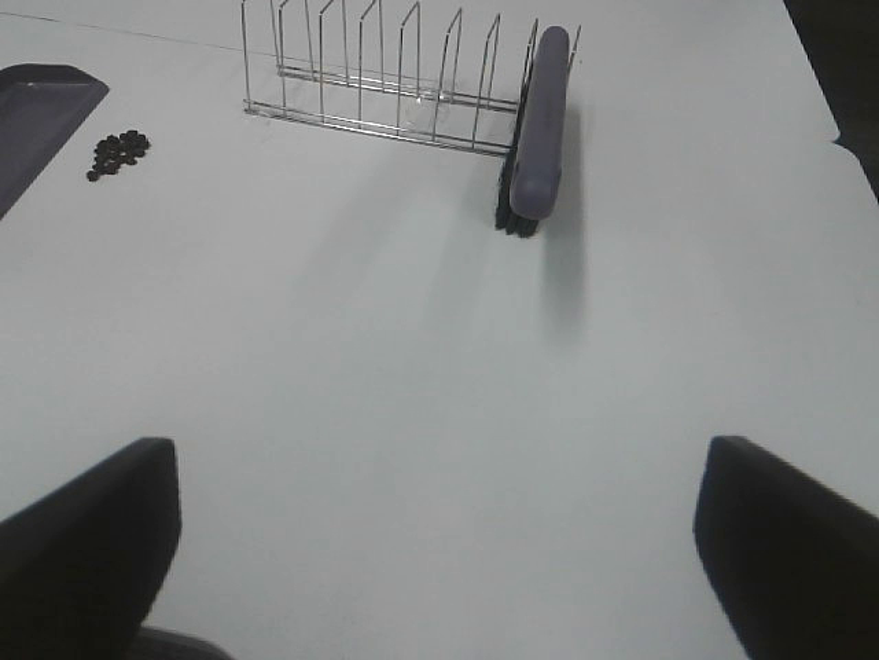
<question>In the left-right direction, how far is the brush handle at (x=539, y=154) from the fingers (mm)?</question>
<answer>right 64 millimetres</answer>
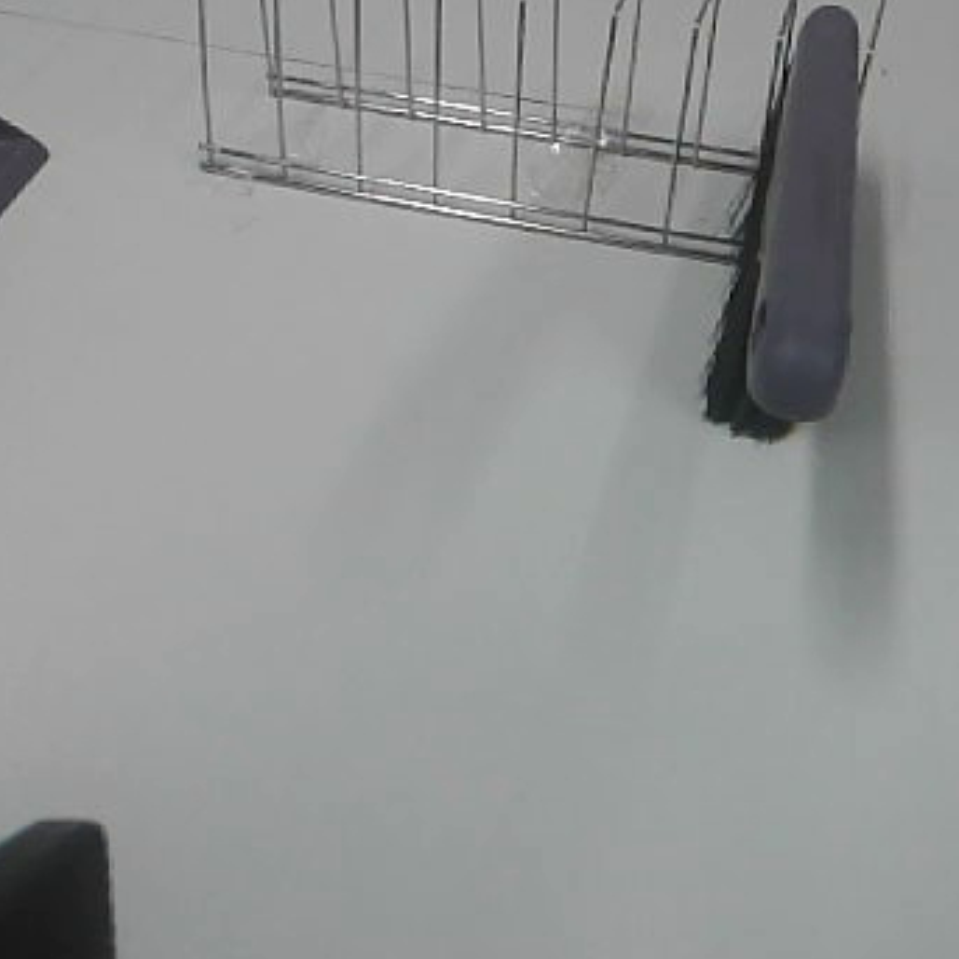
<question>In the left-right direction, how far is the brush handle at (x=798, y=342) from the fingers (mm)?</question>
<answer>right 56 millimetres</answer>
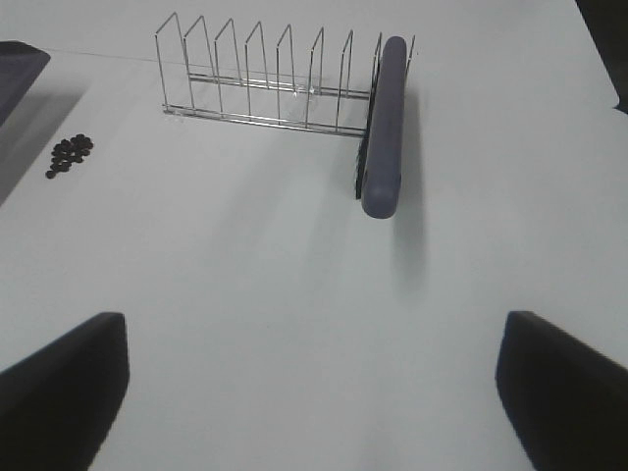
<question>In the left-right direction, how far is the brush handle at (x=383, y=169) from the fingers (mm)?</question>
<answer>right 55 millimetres</answer>
